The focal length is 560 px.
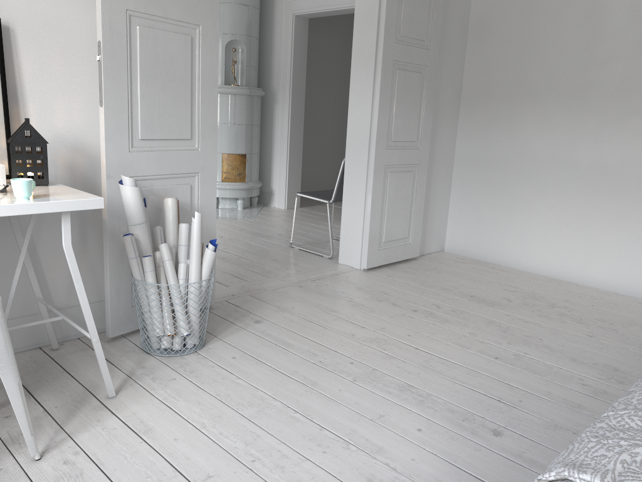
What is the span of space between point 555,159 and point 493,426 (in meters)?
2.65

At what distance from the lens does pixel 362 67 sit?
152 inches

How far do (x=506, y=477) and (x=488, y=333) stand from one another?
1.27m

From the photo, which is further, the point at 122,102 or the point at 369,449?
the point at 122,102

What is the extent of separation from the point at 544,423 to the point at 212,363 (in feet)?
4.54

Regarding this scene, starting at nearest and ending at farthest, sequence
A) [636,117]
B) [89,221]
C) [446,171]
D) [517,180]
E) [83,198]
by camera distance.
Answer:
[83,198]
[89,221]
[636,117]
[517,180]
[446,171]

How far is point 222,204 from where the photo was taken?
6269 millimetres

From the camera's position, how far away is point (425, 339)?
113 inches

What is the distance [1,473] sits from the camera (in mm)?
1662

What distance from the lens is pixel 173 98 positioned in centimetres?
266

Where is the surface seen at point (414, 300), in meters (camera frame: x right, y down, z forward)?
(0.59, 0.38, 3.48)

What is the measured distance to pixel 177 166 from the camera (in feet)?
9.02

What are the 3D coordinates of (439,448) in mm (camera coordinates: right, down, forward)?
(408, 722, 1919)

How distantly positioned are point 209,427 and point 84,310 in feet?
1.99

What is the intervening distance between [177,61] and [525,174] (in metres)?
2.82

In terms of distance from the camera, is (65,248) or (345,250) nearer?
(65,248)

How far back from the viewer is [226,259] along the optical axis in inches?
164

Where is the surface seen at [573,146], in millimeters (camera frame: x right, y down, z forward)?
(1825, -668, 4020)

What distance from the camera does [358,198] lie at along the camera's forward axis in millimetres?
4027

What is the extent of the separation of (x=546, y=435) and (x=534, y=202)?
2576mm

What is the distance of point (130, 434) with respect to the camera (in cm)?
189

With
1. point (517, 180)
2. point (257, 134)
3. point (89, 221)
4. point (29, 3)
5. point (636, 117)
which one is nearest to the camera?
point (29, 3)
